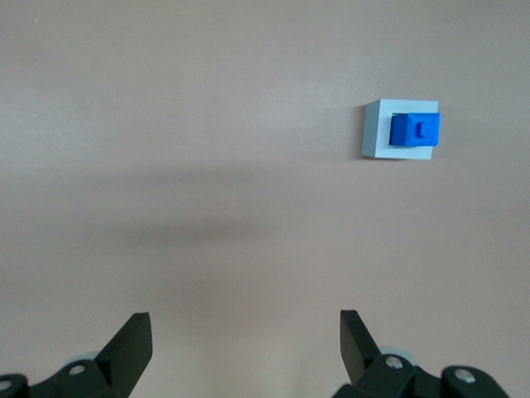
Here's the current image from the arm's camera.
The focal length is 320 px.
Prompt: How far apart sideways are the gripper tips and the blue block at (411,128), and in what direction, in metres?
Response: right 0.210 m

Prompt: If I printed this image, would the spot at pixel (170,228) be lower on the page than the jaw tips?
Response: no

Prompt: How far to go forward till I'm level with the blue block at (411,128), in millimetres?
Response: 313 mm

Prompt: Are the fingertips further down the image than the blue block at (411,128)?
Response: yes

